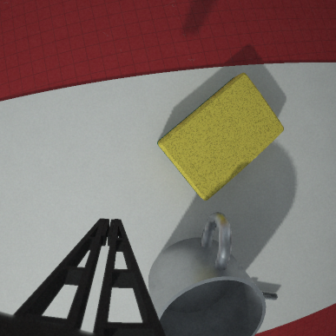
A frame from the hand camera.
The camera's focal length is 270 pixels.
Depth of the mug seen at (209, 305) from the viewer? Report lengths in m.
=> 0.265 m
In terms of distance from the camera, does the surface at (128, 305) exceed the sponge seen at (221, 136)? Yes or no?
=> Yes
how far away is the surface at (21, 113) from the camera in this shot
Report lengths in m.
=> 0.219 m
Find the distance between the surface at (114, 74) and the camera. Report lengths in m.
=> 0.229 m
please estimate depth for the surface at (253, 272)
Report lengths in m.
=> 0.270 m
